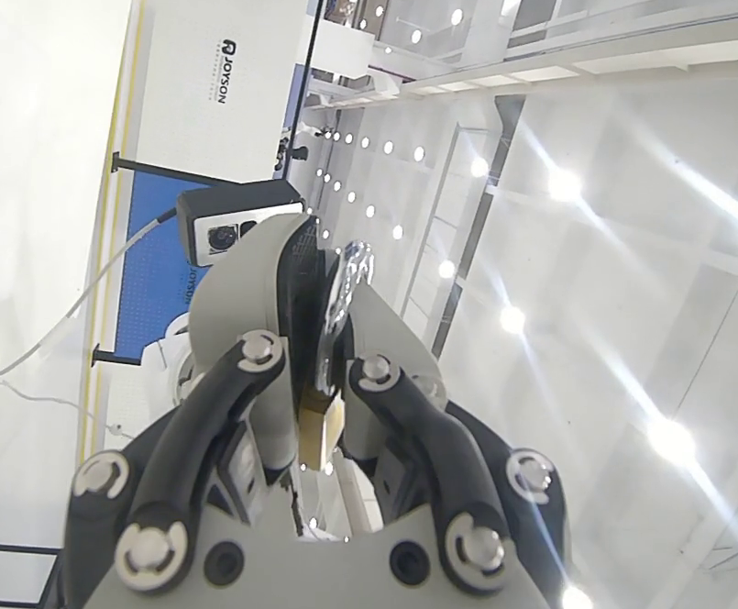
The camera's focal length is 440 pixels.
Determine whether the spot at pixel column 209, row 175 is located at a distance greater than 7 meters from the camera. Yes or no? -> No.
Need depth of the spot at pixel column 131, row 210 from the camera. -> It's roughly 293.4 centimeters from the lens.
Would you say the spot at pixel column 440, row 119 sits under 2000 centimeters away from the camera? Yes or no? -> Yes.
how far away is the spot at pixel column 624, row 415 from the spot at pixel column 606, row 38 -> Straight line: 548.4 centimeters.
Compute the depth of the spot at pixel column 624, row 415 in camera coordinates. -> About 648.8 centimeters from the camera.
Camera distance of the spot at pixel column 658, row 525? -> Estimated at 622.8 centimeters.
